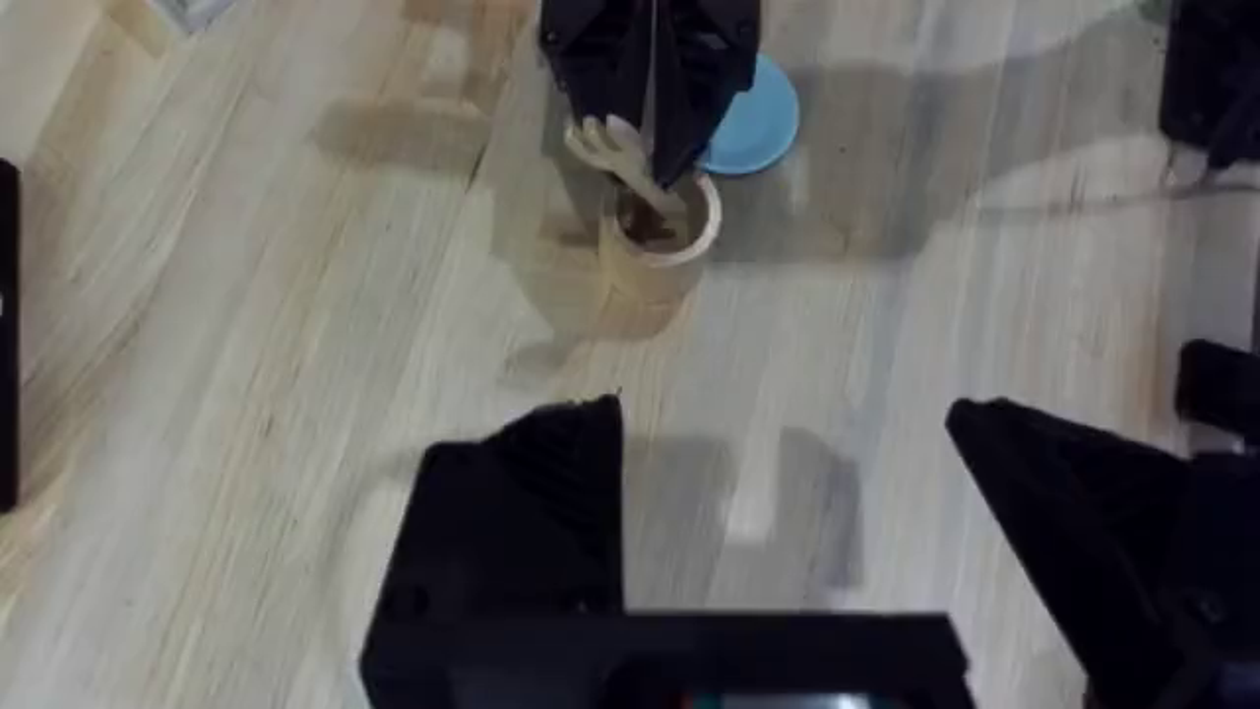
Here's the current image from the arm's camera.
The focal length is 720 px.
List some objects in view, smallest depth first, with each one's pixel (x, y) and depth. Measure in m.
- wooden cup: [656, 272]; 0.340 m
- blue round lid: [760, 125]; 0.408 m

